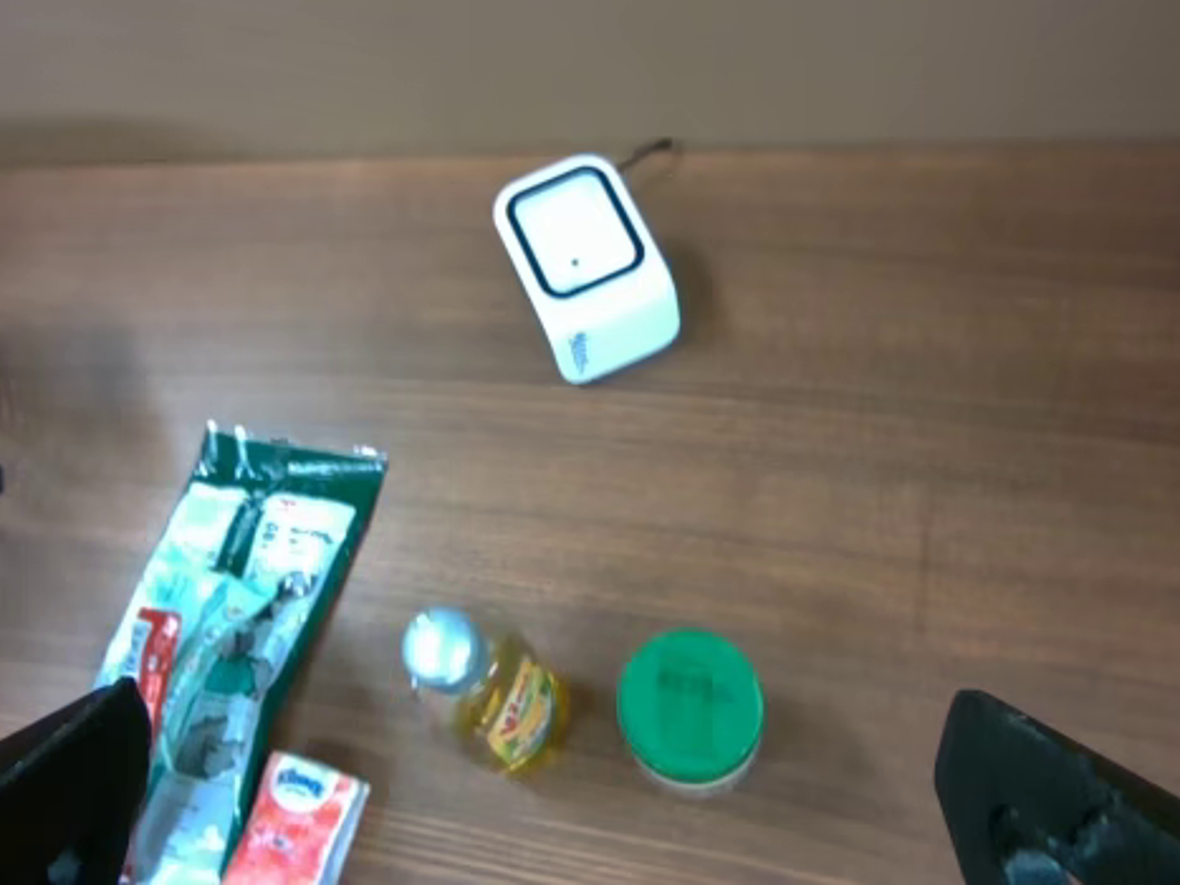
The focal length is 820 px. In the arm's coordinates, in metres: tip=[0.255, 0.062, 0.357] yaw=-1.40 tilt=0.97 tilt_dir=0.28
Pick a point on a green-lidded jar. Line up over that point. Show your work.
Green-lidded jar: pixel (688, 683)
Where the gripper would land: (656, 865)
Gap right in the picture ≈ 0.021 m
Gap up in the picture ≈ 0.070 m
Picture right, in the arm's axes = (cos(yaw), sin(yaw)) = (cos(-1.40), sin(-1.40)) = (0.170, -0.985)
Picture up, in the arm's axes = (-sin(yaw), cos(yaw)) = (0.985, 0.170)
Move = gap right × picture right + gap up × picture up = 0.021 × (0.170, -0.985) + 0.070 × (0.985, 0.170) = (0.073, -0.009) m
Target = tip + move = (0.255, 0.062) + (0.073, -0.009) = (0.328, 0.053) m
Length of the move = √(0.073² + (-0.009)²) = 0.074 m
Lined up before the move (within 0.02 m)? 0.074 ≥ 0.02, so no
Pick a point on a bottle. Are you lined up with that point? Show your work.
Bottle: pixel (491, 694)
Where the gripper would land: (656, 865)
Gap right in the picture ≈ -0.062 m
Gap up in the picture ≈ 0.060 m
Picture right, in the arm's axes = (cos(yaw), sin(yaw)) = (cos(-1.40), sin(-1.40)) = (0.170, -0.985)
Picture up, in the arm's axes = (-sin(yaw), cos(yaw)) = (0.985, 0.170)
Move = gap right × picture right + gap up × picture up = -0.062 × (0.170, -0.985) + 0.060 × (0.985, 0.170) = (0.049, 0.071) m
Target = tip + move = (0.255, 0.062) + (0.049, 0.071) = (0.304, 0.133) m
Length of the move = √(0.049² + 0.071²) = 0.086 m
Lined up (within 0.02 m)? 0.086 ≥ 0.02, so no
